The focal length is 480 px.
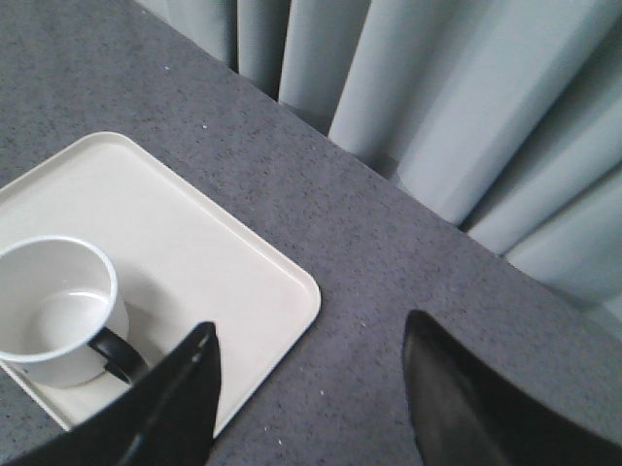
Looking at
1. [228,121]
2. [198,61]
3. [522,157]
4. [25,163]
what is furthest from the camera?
[198,61]

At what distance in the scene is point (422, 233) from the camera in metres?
0.504

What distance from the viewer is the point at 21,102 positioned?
51.8 centimetres

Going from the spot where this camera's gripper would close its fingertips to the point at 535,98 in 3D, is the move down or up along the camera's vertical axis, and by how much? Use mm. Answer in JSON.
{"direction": "up", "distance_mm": 126}

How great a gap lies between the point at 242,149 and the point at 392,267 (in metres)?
0.207

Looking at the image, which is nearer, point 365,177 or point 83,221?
point 83,221

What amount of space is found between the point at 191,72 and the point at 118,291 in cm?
33.4

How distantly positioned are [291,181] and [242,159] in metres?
0.058

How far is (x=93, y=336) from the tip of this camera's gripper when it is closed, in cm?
25.1

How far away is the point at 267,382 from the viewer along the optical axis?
396 mm

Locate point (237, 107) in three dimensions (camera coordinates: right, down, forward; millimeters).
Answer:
(-82, -134, 561)

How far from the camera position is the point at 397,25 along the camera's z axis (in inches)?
16.23

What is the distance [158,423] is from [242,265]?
14.90 inches

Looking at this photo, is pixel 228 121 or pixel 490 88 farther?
pixel 228 121

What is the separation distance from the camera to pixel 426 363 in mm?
96

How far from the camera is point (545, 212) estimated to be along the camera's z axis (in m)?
0.435

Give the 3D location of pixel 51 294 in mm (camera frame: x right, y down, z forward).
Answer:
(-212, 60, 399)

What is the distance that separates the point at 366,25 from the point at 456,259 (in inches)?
9.60

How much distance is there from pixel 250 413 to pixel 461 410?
0.334 m

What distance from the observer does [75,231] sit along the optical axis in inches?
17.52

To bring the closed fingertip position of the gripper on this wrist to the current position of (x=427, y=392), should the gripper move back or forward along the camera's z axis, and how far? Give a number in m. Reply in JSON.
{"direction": "back", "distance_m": 0.020}

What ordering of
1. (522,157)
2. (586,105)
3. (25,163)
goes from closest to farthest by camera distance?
(586,105), (522,157), (25,163)

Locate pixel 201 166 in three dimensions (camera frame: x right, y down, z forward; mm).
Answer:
(-113, -59, 507)

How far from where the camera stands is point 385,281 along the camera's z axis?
0.466m

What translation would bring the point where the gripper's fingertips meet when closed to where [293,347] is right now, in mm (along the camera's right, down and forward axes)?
(-16, 77, 299)

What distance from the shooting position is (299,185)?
51.4 cm

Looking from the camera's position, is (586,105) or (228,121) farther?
(228,121)
